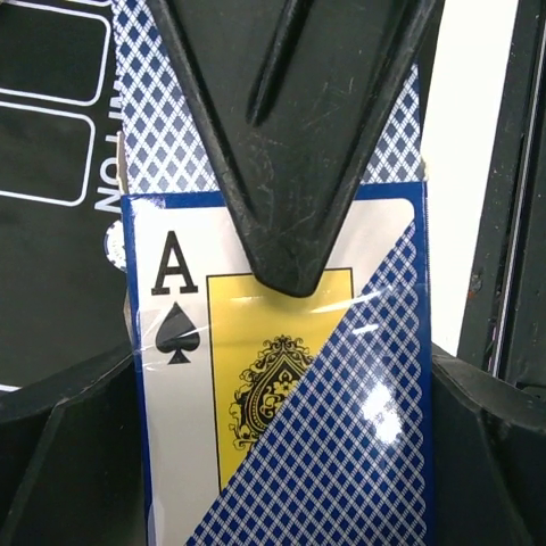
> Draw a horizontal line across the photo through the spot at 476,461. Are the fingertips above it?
Yes.
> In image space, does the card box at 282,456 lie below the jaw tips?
Yes.
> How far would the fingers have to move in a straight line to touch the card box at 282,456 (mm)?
Looks like 54 mm.
